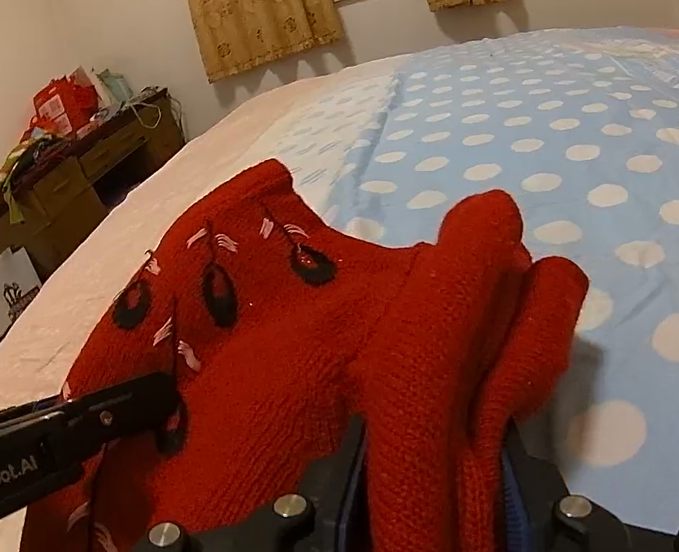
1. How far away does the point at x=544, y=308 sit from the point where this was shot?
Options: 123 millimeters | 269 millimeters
123 millimeters
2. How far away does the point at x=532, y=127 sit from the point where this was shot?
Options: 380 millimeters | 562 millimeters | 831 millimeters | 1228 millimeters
380 millimeters
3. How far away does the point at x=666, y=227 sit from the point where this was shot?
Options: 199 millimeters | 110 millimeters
199 millimeters
